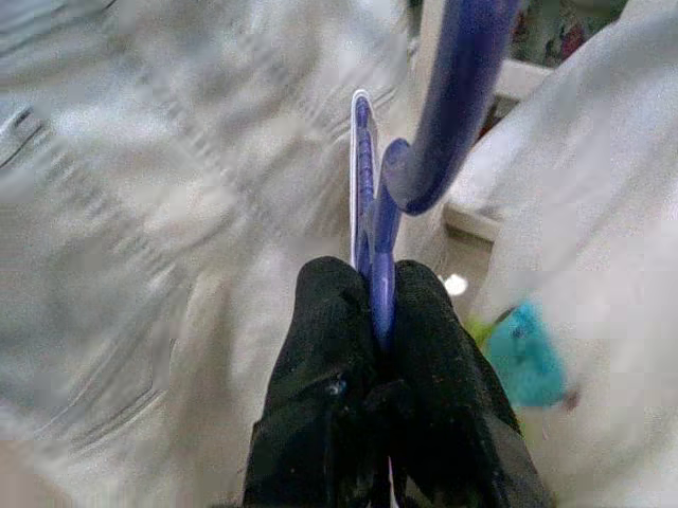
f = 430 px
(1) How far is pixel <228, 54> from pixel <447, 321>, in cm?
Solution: That's roughly 24.2 cm.
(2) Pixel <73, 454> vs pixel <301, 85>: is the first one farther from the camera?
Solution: No
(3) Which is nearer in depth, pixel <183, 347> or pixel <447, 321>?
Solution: The closer one is pixel <447, 321>.
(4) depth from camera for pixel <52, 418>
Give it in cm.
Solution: It's 24.1 cm away.
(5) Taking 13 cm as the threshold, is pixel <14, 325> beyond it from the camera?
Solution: Yes
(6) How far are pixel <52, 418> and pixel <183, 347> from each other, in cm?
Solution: Around 7.9 cm.
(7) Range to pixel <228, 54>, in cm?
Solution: Close to 25.7 cm.
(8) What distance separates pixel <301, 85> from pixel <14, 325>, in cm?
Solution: Straight line: 22.5 cm.
